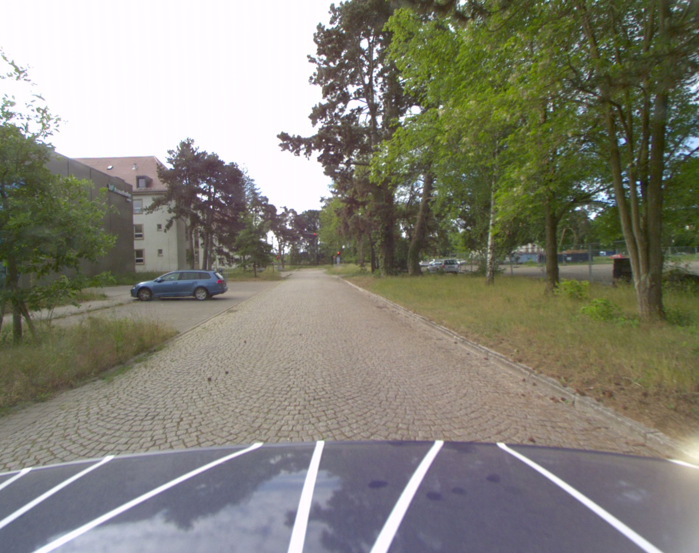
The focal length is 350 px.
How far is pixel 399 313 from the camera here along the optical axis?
11.4 m

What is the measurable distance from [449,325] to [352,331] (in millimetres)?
2289

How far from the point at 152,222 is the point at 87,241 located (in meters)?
45.9

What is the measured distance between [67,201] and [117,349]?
3690 millimetres

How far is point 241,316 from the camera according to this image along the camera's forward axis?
39.5ft

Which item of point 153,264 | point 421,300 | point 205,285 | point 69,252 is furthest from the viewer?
point 153,264

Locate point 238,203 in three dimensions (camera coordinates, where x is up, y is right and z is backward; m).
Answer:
(9.65, -15.12, -45.53)

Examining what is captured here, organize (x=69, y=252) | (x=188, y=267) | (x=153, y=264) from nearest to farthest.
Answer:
(x=69, y=252)
(x=153, y=264)
(x=188, y=267)

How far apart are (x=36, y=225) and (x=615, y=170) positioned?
33.8 ft

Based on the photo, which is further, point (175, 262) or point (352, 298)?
point (175, 262)

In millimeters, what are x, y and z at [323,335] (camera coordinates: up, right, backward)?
(-1372, -657, -8209)

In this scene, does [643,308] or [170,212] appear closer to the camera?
[643,308]

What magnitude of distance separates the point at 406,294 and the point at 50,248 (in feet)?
35.8

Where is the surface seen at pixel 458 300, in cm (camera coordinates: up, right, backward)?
(-76, 345, -1175)

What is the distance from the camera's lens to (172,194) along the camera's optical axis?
42.1 m

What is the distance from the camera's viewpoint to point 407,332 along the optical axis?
8768 millimetres

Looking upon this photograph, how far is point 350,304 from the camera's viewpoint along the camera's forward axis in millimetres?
14163

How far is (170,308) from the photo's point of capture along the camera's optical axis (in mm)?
14373

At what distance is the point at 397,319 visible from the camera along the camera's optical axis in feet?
35.7

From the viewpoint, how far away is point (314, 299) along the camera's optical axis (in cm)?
1572

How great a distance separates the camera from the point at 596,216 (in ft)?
31.2

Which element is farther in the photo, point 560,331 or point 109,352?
point 560,331

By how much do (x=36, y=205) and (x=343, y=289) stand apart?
1626 centimetres
